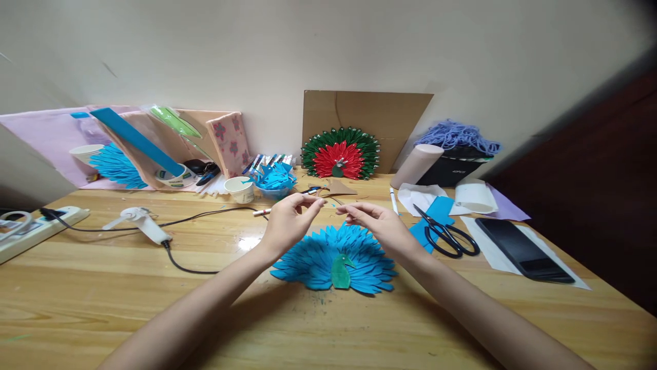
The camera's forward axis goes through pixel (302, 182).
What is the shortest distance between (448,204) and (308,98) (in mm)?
525

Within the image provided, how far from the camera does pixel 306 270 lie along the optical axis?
28.5 cm

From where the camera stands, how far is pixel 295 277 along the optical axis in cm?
27.8

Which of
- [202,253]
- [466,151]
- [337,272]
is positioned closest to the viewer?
[337,272]

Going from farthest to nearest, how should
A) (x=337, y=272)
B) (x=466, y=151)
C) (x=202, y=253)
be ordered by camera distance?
(x=466, y=151), (x=202, y=253), (x=337, y=272)

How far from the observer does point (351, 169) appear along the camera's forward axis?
0.517 metres

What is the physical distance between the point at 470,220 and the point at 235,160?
640mm

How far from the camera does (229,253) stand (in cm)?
32.0

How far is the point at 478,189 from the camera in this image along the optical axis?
45.6 centimetres

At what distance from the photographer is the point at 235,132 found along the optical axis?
0.438 meters

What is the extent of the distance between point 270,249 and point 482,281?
15.41 inches

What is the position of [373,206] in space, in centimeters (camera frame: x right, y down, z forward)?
(11.1, 5.0, 25.2)

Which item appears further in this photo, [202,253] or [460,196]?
[460,196]

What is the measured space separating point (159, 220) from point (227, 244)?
19.5cm

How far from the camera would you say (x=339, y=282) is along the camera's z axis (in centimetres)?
27.2

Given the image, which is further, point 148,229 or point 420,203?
point 420,203

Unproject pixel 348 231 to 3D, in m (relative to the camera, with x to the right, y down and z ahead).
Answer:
(0.100, 0.144, 0.354)

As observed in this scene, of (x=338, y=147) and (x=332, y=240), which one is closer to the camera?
(x=332, y=240)

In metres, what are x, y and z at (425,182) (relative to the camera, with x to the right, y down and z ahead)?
(0.366, 0.000, 0.482)

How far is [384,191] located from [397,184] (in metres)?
0.049

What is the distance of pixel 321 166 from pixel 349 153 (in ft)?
0.324

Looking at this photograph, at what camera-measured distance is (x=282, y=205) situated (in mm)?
224

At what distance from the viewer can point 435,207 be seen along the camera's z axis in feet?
1.396
